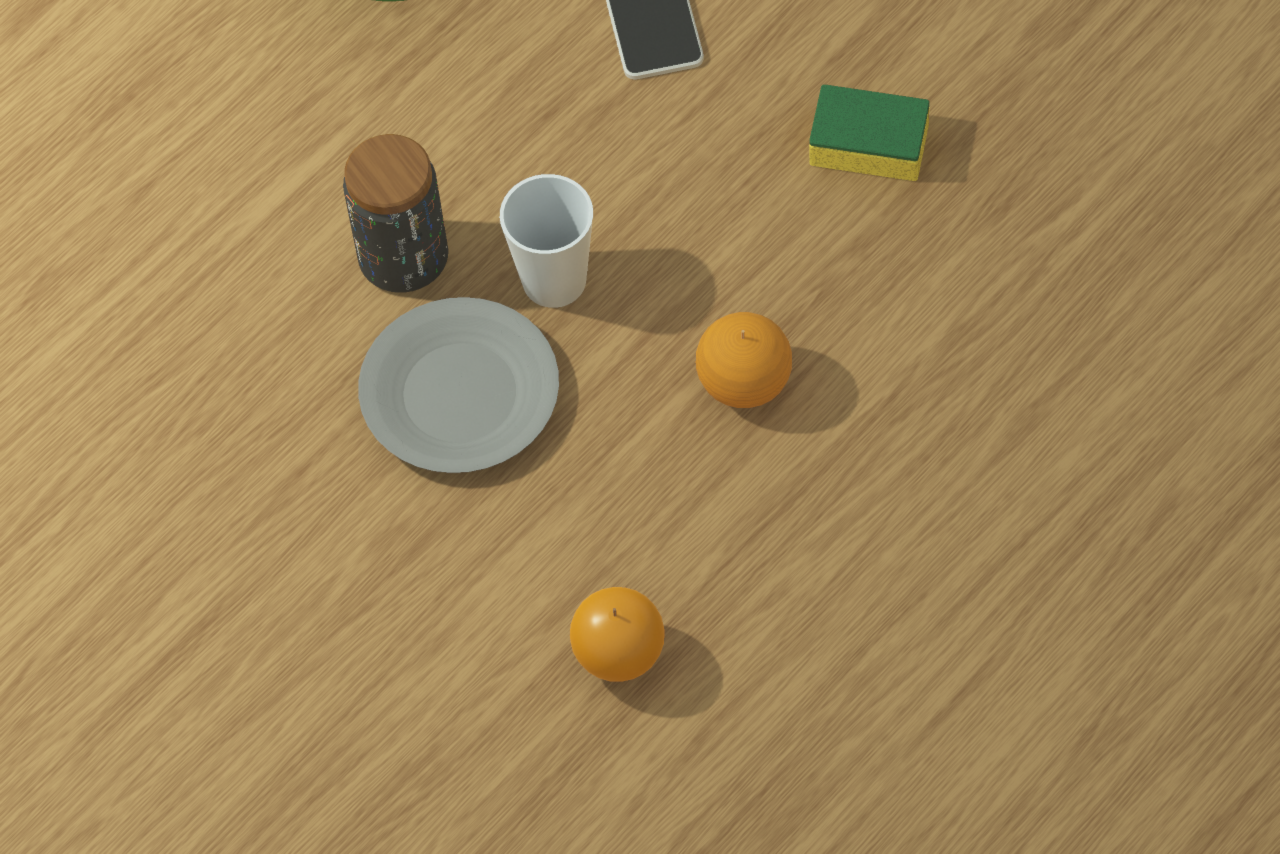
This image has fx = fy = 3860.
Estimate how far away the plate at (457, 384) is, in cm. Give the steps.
True size ≈ 16.3 cm
Endpoints: (360, 406), (556, 363)
Apparent size = √((556 - 360)² + (406 - 363)²) = 201 px
Depth = focal length × true size / apparent size = 3860 × 16.3 / 201 = 313.0 cm
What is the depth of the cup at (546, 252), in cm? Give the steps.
True size ≈ 11.3 cm
Endpoints: (546, 174), (546, 306)
Apparent size = 306 - 174 = 132 px
Depth = focal length × true size / apparent size = 3860 × 11.3 / 132 = 330.4 cm
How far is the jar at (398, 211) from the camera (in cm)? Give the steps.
True size ≈ 7.3 cm
Endpoints: (350, 220), (440, 205)
Apparent size = √((440 - 350)² + (220 - 205)²) = 91 px
Depth = focal length × true size / apparent size = 3860 × 7.3 / 91 = 309.6 cm
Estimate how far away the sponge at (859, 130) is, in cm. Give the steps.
True size ≈ 9.3 cm
Endpoints: (813, 124), (924, 140)
Apparent size = √((924 - 813)² + (140 - 124)²) = 112 px
Depth = focal length × true size / apparent size = 3860 × 9.3 / 112 = 320.5 cm
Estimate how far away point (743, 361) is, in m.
3.077
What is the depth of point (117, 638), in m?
3.058
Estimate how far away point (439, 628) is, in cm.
305.0
